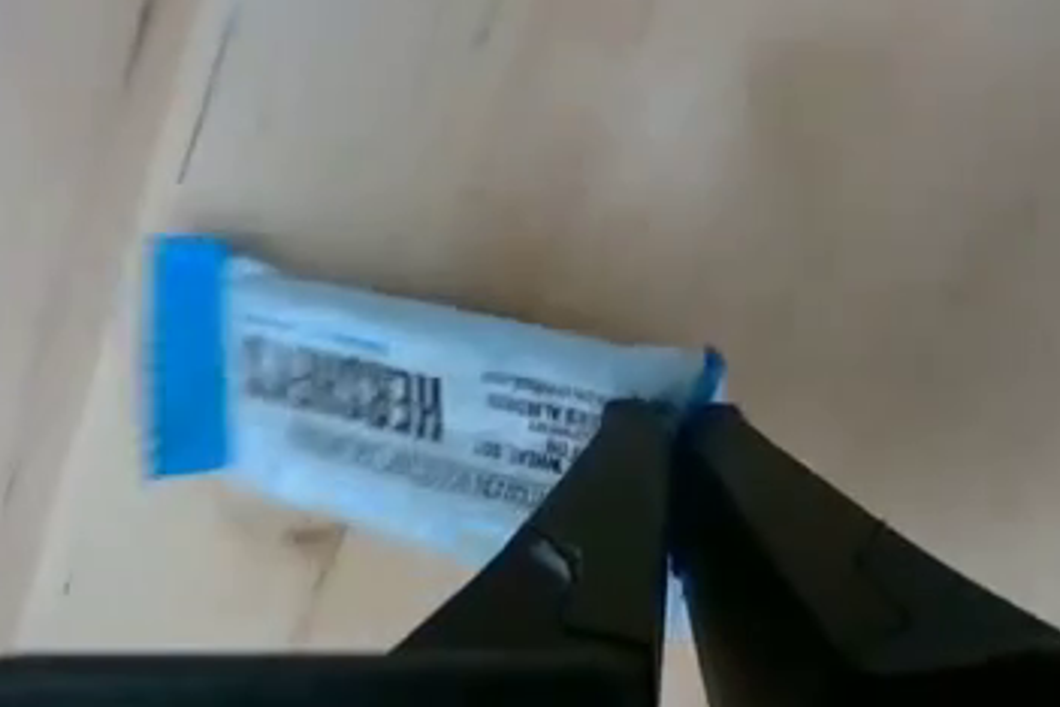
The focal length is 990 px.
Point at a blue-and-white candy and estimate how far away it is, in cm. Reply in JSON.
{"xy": [394, 391], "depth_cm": 12.5}
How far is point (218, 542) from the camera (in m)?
0.146
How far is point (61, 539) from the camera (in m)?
0.152
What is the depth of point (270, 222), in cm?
13.6
